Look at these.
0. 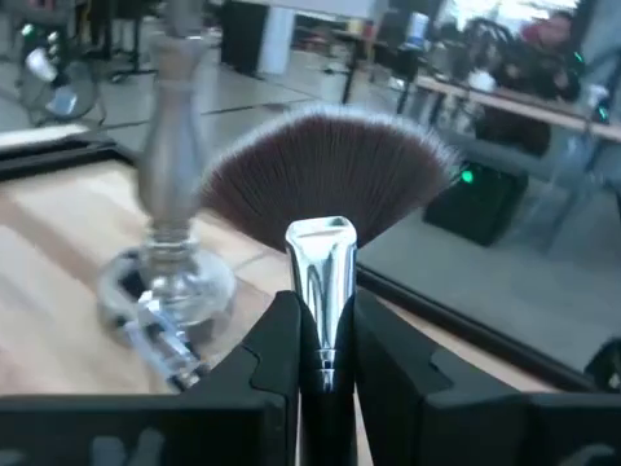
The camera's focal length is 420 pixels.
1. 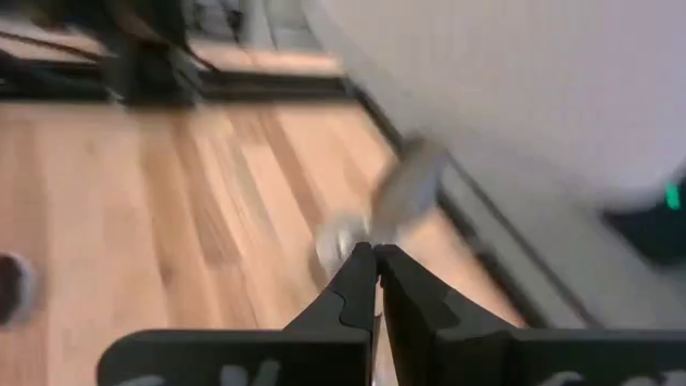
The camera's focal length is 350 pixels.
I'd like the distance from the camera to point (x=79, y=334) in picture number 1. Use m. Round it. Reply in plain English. The distance from the camera to point (x=79, y=334) in picture number 1 comes out to 0.3 metres.
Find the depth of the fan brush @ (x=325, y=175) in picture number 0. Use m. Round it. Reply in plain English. Along the camera's viewing axis, the fan brush @ (x=325, y=175) in picture number 0 is 0.1 metres out.
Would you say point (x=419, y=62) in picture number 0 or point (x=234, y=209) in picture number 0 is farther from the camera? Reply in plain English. Of point (x=419, y=62) in picture number 0 and point (x=234, y=209) in picture number 0, the more distant from the viewpoint is point (x=419, y=62) in picture number 0.
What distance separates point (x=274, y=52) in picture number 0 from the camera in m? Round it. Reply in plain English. Point (x=274, y=52) in picture number 0 has a depth from the camera of 5.1 metres.
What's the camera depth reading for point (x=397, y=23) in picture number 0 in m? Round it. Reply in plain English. The depth of point (x=397, y=23) in picture number 0 is 3.1 metres.
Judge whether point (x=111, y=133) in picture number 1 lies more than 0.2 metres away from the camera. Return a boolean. true
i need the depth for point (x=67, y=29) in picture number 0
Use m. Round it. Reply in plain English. The distance between the lens and point (x=67, y=29) in picture number 0 is 4.1 metres.
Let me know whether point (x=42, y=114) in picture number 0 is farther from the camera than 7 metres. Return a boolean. false
